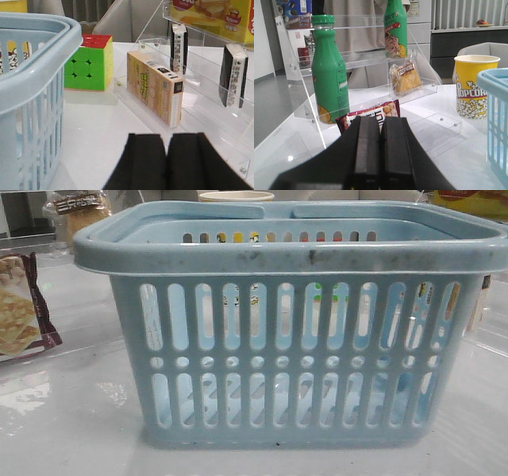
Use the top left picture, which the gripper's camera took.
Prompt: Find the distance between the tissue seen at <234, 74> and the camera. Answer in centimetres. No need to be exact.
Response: 39

